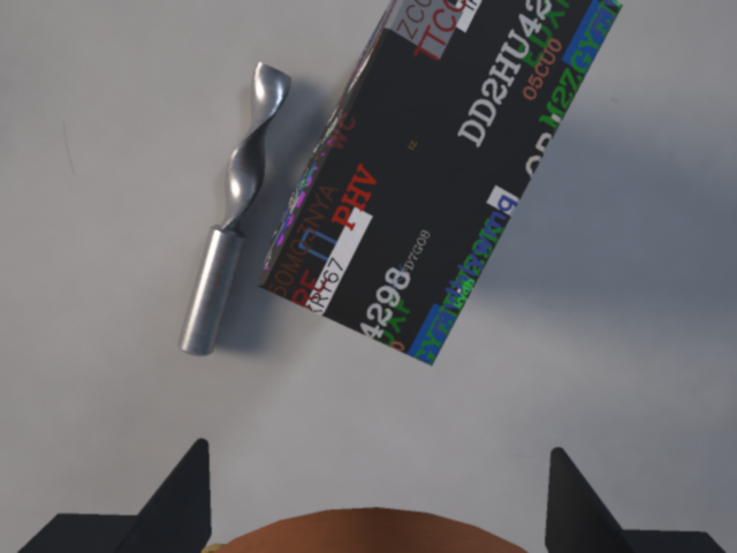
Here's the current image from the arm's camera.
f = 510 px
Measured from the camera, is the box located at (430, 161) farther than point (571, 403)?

No.

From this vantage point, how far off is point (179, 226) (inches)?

It's about 6.3 inches away.

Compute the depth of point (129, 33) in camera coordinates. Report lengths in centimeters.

Roughly 14.9 centimeters.

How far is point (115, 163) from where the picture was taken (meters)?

It's about 0.155 meters away.

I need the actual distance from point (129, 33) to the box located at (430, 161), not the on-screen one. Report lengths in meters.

roughly 0.119 meters

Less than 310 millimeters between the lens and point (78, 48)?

Yes.

